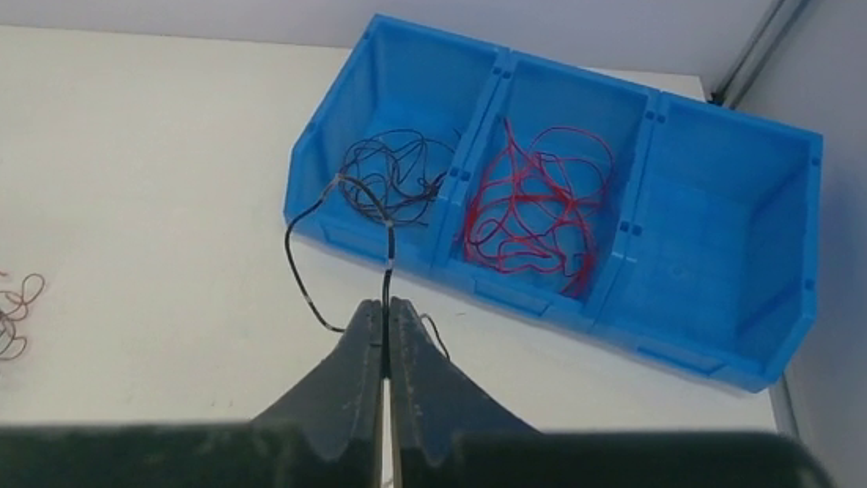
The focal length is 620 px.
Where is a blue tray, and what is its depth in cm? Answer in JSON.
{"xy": [705, 225], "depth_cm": 64.5}
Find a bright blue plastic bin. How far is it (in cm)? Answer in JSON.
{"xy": [540, 95], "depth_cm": 64.3}
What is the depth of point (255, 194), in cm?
66.6
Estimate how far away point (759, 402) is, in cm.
55.0
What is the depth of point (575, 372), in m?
0.56
